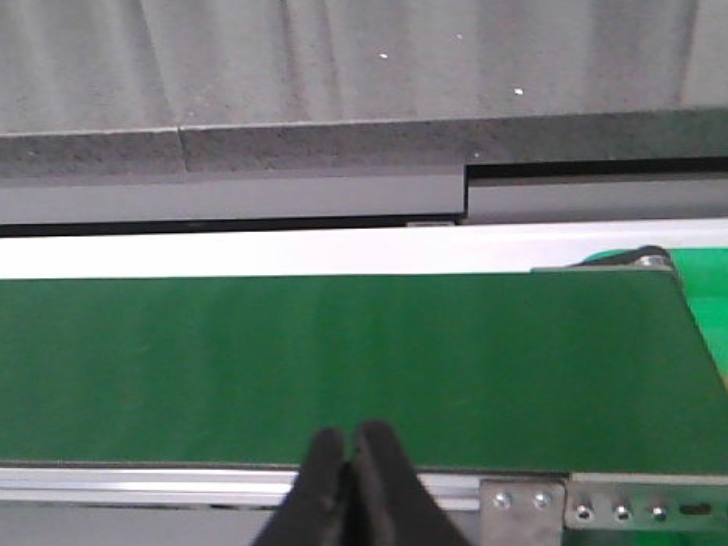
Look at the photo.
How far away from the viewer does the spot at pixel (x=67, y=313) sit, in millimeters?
It's 424 mm away.
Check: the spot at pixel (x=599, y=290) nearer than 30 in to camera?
Yes
